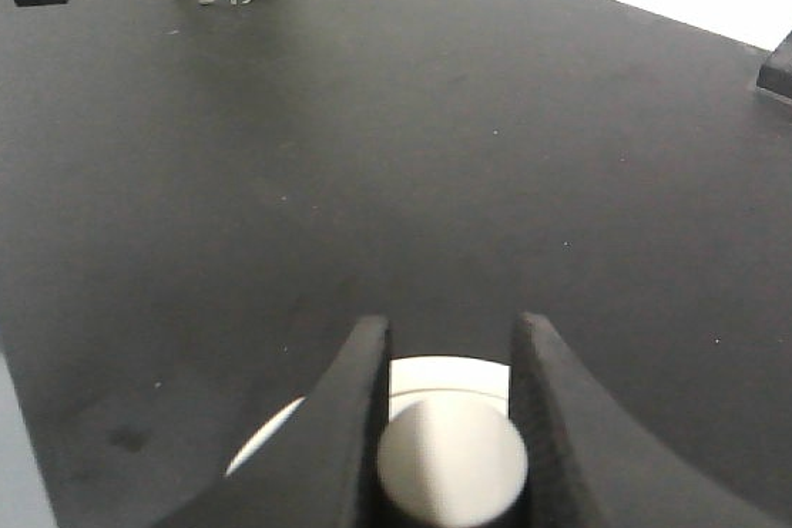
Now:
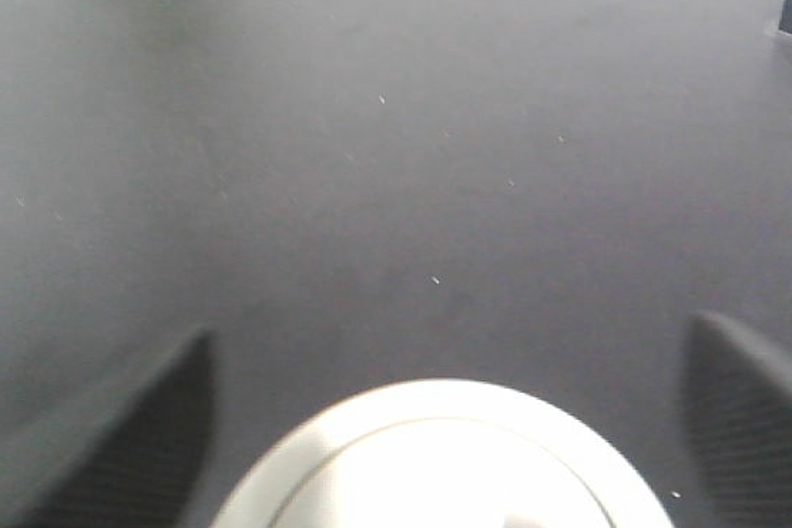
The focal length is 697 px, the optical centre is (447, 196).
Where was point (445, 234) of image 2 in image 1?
[561, 218]
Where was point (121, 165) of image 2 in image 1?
[334, 175]
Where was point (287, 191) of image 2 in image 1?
[451, 192]
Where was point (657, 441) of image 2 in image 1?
[704, 320]
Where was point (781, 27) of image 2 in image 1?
[758, 84]
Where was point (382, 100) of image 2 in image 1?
[493, 132]
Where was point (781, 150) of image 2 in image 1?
[761, 168]
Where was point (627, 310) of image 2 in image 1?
[679, 259]
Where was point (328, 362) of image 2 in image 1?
[514, 285]
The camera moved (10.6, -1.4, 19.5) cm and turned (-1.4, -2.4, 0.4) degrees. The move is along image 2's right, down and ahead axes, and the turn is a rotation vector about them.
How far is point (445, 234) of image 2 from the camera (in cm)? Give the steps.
Same point in image 1: (561, 218)
Lens distortion: small
Without the rotation = (561, 218) rotated by (1.4, 2.4, -0.4) degrees = (591, 200)
Parallax in x = 591 - 445 = 146 px
Pixels from centre = 591 - 447 = 144 px
Depth = (focal length * move right - pixels from centre * move ahead) / parallax = (697 * 10.6 - 144 * 19.5) / 146 = (7388.2 - 2808) / 146 = 4580.2 / 146 = 31.4 cm
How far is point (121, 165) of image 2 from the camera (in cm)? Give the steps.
Same point in image 1: (334, 175)
Lens distortion: small
Without the rotation = (334, 175) rotated by (1.4, 2.4, -0.4) degrees = (363, 159)
Parallax in x = 363 - 121 = 242 px
Pixels from centre = 363 - 447 = -84 px
Depth = (focal length * move right - pixels from centre * move ahead) / parallax = (697 * 10.6 - (-84) * 19.5) / 242 = (7388.2 - (-1638)) / 242 = 9026.2 / 242 = 37.3 cm
